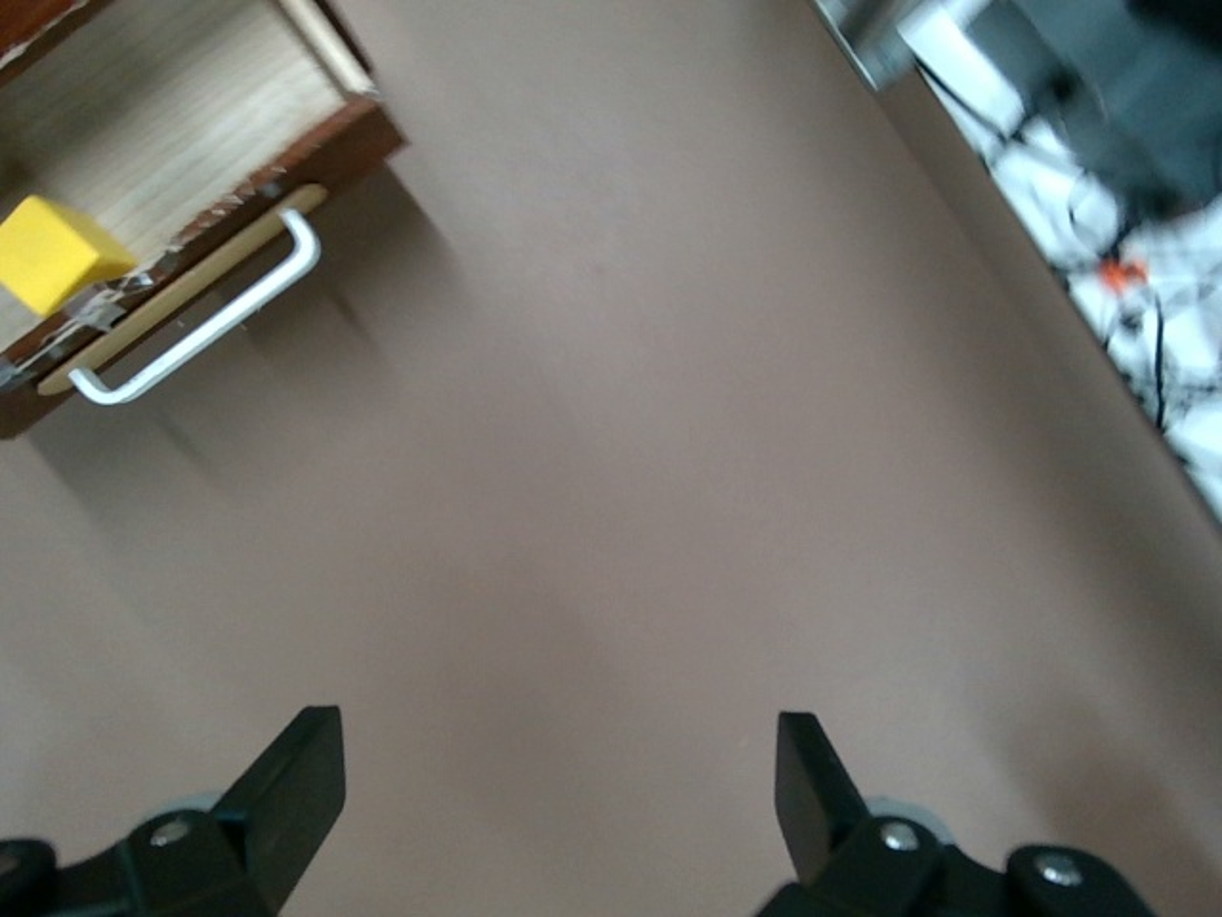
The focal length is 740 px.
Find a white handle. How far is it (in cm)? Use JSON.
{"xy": [308, 247], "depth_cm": 43.9}
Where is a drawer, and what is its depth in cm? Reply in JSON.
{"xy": [172, 119], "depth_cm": 45.2}
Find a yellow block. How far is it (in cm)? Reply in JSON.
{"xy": [58, 253], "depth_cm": 40.8}
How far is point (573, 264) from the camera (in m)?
0.593
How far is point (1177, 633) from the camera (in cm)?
62.6
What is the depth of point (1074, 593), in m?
0.621
